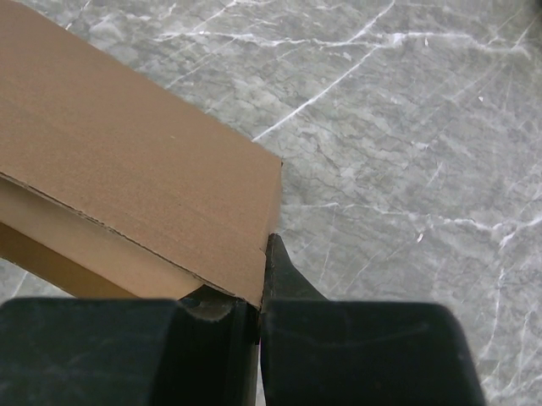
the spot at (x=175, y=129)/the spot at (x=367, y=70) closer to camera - The spot at (x=175, y=129).
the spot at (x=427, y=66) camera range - 31 centimetres.
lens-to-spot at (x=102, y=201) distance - 11 centimetres.
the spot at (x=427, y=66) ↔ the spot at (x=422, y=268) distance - 19 centimetres.
